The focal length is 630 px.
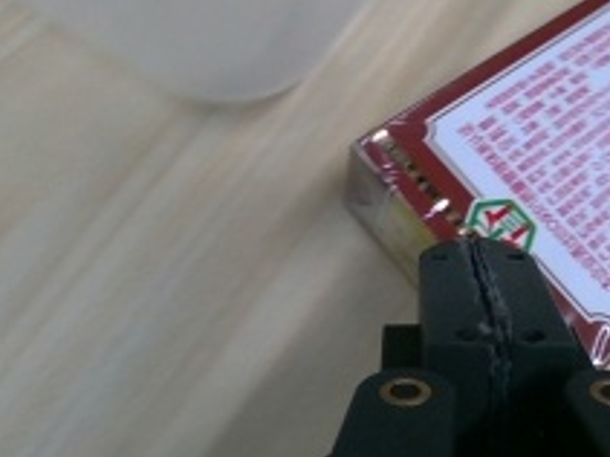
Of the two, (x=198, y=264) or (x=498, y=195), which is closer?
(x=498, y=195)

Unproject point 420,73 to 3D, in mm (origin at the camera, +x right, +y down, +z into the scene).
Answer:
(28, -37, 149)

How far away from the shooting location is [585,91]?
11.9 centimetres

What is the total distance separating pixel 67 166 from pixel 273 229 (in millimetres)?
44

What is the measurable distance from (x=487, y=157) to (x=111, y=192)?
7.6 centimetres

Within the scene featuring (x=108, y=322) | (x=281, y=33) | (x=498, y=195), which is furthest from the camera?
(x=281, y=33)

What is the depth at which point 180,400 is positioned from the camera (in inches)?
4.70

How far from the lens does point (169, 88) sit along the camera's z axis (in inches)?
5.72

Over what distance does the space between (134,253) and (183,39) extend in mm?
48

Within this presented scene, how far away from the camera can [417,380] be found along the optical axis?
7.1 cm

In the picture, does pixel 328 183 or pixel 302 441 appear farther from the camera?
pixel 328 183

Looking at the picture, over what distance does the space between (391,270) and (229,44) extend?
2.40 inches

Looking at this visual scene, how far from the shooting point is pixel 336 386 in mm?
120

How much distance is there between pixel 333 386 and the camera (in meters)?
0.120

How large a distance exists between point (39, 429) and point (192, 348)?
2.9 centimetres

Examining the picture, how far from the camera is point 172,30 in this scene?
0.144 m

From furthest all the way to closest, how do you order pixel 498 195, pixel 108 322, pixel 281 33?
pixel 281 33, pixel 108 322, pixel 498 195

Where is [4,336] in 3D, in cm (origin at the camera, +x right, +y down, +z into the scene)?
(-5.4, 2.0, 12.4)

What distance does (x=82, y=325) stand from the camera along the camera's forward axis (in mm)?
125

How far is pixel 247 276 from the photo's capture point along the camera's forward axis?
0.129 meters

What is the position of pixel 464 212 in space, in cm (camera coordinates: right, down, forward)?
(2.5, -0.3, 9.8)

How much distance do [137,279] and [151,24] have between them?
58mm

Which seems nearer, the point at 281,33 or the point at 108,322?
the point at 108,322
